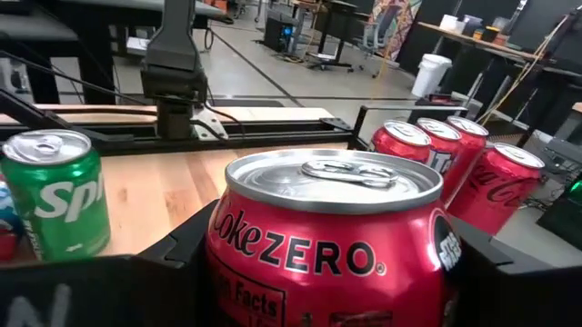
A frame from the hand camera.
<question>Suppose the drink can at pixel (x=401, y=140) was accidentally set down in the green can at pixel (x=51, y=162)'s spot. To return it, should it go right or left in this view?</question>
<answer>right</answer>
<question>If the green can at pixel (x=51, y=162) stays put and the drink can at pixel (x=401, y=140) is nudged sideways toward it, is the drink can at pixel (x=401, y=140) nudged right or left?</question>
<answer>left</answer>
